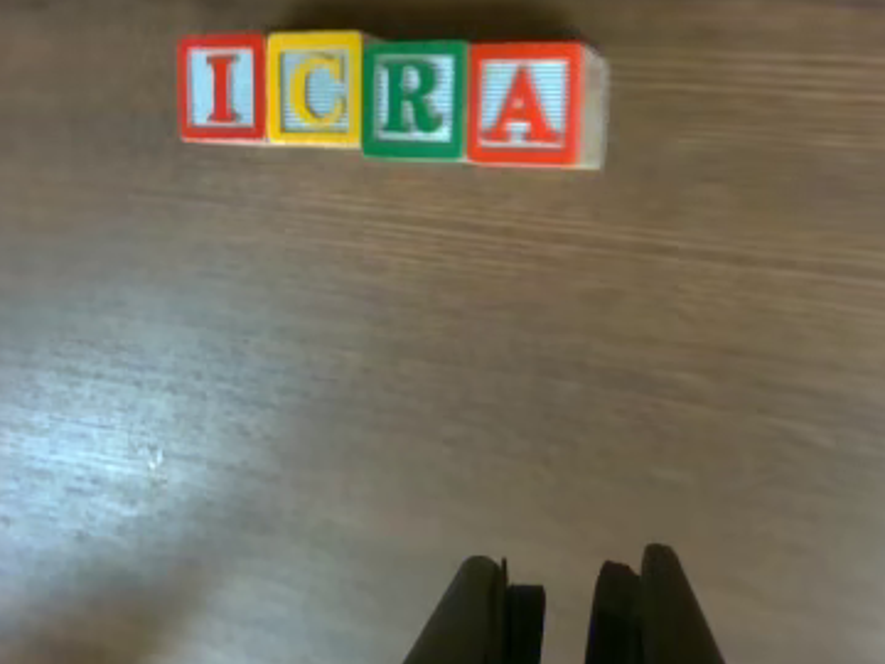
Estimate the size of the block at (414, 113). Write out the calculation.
Physical span ~ 3.0 cm
Opposite edges: (414, 43), (414, 158)
Apparent span = 158 - 43 = 115 px
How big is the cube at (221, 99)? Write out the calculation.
Physical span ~ 3.0 cm
Opposite edges: (221, 35), (221, 141)
Apparent span = 141 - 35 = 106 px
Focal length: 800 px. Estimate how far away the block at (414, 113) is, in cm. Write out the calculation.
Distance = focal length * physical span / apparent span = 800 * 3.0 / 115 = 20.9 cm
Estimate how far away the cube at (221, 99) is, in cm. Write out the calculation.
Distance = focal length * physical span / apparent span = 800 * 3.0 / 106 = 22.6 cm
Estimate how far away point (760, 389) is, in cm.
22.3
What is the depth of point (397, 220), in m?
0.251
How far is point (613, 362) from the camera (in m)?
0.235
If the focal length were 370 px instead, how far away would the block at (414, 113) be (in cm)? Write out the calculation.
Distance = focal length * physical span / apparent span = 370 * 3.0 / 115 = 9.7 cm
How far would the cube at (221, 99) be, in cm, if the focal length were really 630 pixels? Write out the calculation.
Distance = focal length * physical span / apparent span = 630 * 3.0 / 106 = 17.8 cm
